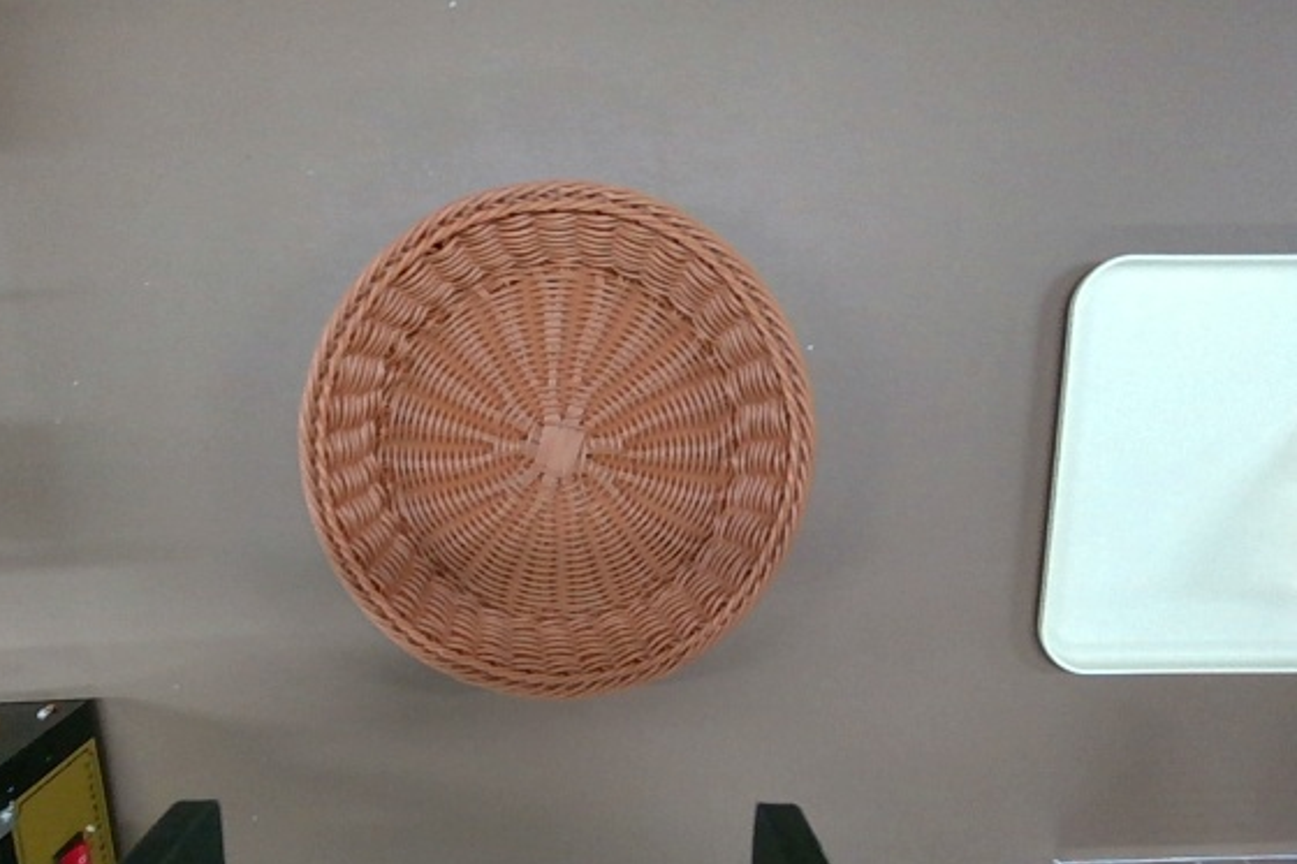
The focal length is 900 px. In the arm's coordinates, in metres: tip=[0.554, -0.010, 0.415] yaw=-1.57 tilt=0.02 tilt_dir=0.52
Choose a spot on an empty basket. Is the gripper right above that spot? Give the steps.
Empty basket: pixel (557, 438)
Spot straight below the gripper: (544, 516)
Error right in the image ≈ 0.008 m
Error up in the image ≈ 0.047 m
Image right, in the arm's axes = (cos(yaw), sin(yaw)) = (cos(-1.57), sin(-1.57)) = (0.001, -1.000)
Image up, in the arm's axes = (-sin(yaw), cos(yaw)) = (1.000, 0.001)
Move = error right × image right + error up × image up = 0.008 × (0.001, -1.000) + 0.047 × (1.000, 0.001) = (0.047, -0.008) m
Target = tip + move = (0.554, -0.010) + (0.047, -0.008) = (0.601, -0.018) m
Length of the move = √(0.047² + (-0.008)²) = 0.048 m
Lined up (within 0.02 m)? 0.048 ≥ 0.02, so no
